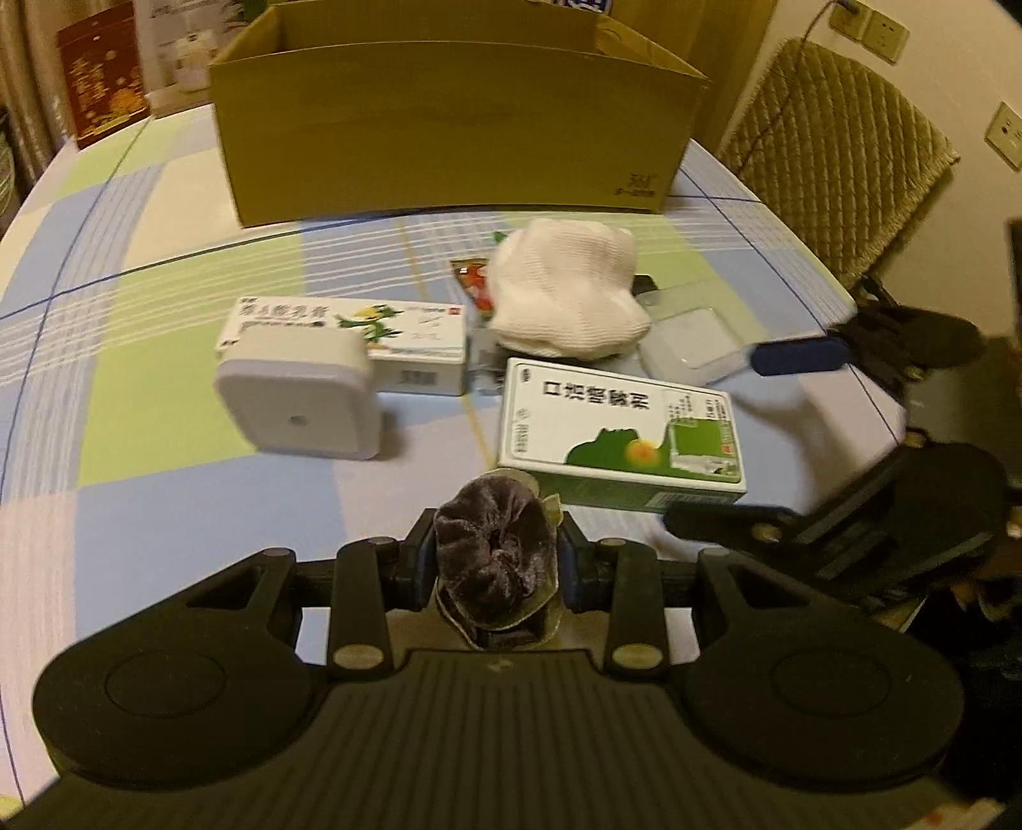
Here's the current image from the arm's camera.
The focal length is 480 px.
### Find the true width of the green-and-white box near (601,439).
Around 6.0 centimetres

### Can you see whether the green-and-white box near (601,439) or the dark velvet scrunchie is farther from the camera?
The green-and-white box

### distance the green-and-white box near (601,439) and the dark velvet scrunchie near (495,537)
Around 8.6 centimetres

